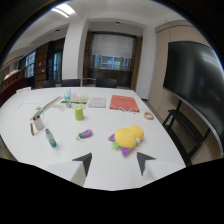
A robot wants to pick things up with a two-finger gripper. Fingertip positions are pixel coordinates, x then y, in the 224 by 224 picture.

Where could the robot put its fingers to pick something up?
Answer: [[42, 135], [55, 133]]

